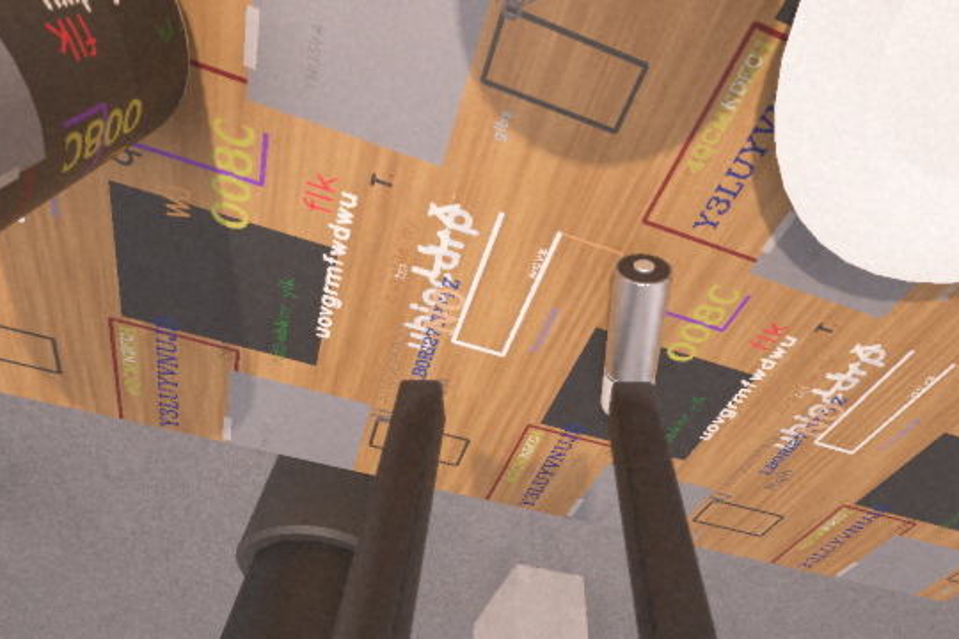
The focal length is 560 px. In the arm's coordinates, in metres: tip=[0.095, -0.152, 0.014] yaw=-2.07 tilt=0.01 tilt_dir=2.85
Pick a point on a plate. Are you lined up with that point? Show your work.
Plate: pixel (940, 134)
Spot straight below the gripper: (527, 173)
Gap right in the image: about 0.130 m
Gap up in the image: about 0.015 m
Image right, in the arm's axes = (cos(yaw), sin(yaw)) = (cos(-2.07), sin(-2.07)) = (-0.479, -0.878)
Image up, in the arm's axes = (-sin(yaw), cos(yaw)) = (0.878, -0.479)
Move = gap right * image right + gap up * image up = 0.130 * (-0.479, -0.878) + 0.015 * (0.878, -0.479) = (-0.049, -0.121) m
Goal = tip + move = (0.095, -0.152) + (-0.049, -0.121) = (0.046, -0.273) m
Length of the move = sqrt((-0.049)^2 + (-0.121)^2) = 0.131 m
Lined up (within 0.02 m)? 0.131 >= 0.02, so no
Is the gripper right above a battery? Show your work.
Battery: pixel (636, 320)
Spot straight below the gripper: (527, 173)
Gap right in the image: about 0.039 m
Gap up in the image: about -0.047 m
Image right, in the arm's axes = (cos(yaw), sin(yaw)) = (cos(-2.07), sin(-2.07)) = (-0.479, -0.878)
Image up, in the arm's axes = (-sin(yaw), cos(yaw)) = (0.878, -0.479)
Move = gap right * image right + gap up * image up = 0.039 * (-0.479, -0.878) + (-0.047) * (0.878, -0.479) = (-0.060, -0.012) m
Goal = tip + move = (0.095, -0.152) + (-0.060, -0.012) = (0.035, -0.164) m
Length of the move = sqrt((-0.060)^2 + (-0.012)^2) = 0.061 m
Lined up (within 0.02 m)? 0.061 >= 0.02, so no
